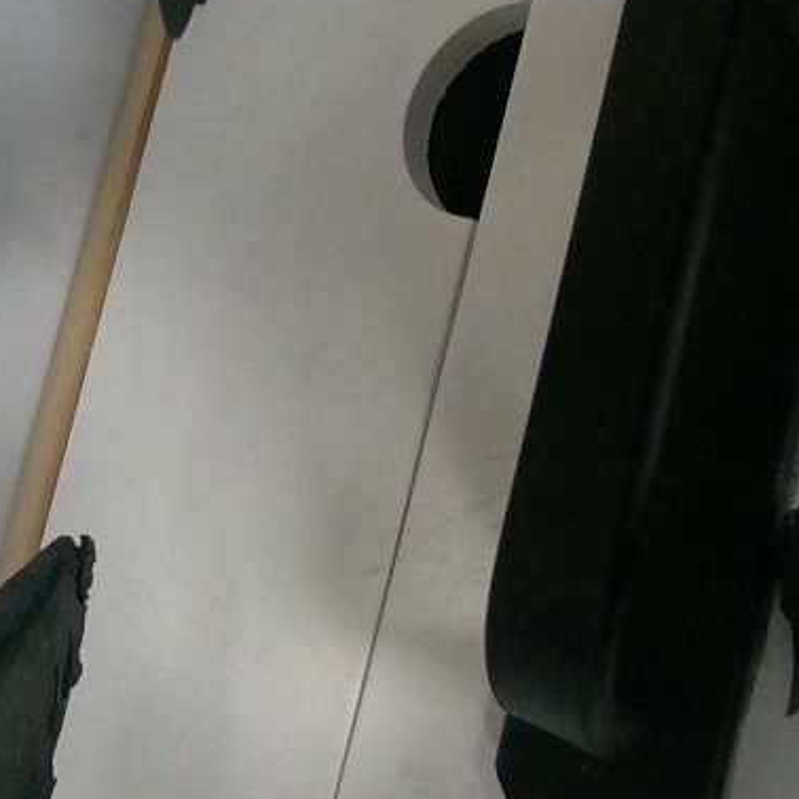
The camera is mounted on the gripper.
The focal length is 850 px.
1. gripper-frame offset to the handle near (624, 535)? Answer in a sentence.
The gripper-frame move from the fingertips to the handle near (624, 535) is 2.3 centimetres right, 1.0 centimetres up and 1.0 centimetres back.
